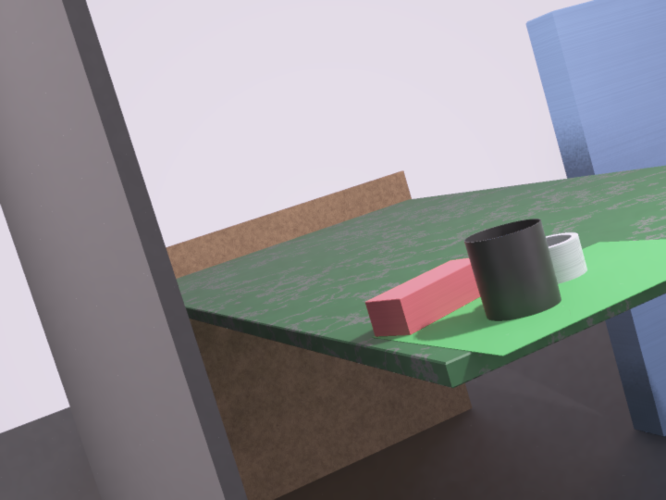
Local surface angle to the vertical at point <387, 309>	0 degrees
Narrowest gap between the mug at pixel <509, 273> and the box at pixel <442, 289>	70 millimetres
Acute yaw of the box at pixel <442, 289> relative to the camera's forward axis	49 degrees
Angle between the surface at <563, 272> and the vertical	0 degrees
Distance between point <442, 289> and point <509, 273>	146 millimetres
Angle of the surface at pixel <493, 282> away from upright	1 degree
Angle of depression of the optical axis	6 degrees
